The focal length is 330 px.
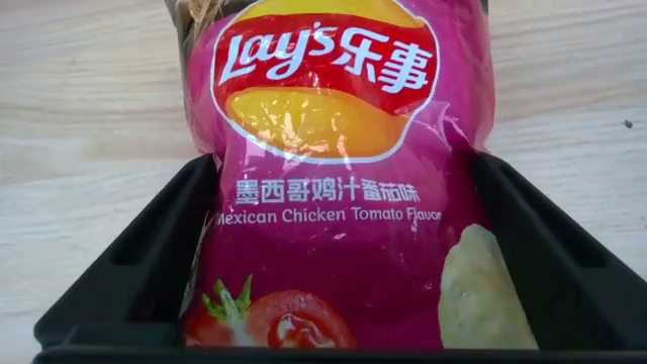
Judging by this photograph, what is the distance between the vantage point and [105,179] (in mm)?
178

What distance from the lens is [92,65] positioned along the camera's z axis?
0.217m

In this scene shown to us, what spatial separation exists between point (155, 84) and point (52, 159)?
0.072 m

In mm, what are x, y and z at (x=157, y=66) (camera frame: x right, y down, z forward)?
(-103, -73, 206)

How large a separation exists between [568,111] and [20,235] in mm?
288

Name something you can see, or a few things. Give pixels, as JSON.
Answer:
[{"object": "magenta chip bag", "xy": [334, 202]}]

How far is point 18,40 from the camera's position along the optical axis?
0.239 metres

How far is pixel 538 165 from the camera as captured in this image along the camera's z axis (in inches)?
6.09

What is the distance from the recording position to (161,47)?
212 mm

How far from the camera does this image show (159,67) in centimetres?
20.5

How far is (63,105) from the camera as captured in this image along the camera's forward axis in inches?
8.14

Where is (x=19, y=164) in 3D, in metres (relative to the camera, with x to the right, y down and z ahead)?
(-0.177, -0.011, 0.193)

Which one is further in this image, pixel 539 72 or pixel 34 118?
pixel 34 118

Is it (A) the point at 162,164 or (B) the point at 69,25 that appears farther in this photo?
(B) the point at 69,25

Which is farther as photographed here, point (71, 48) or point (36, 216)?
point (71, 48)

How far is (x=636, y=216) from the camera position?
141 mm

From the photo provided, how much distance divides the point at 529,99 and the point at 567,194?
5.2cm

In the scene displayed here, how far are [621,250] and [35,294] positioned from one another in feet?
0.874
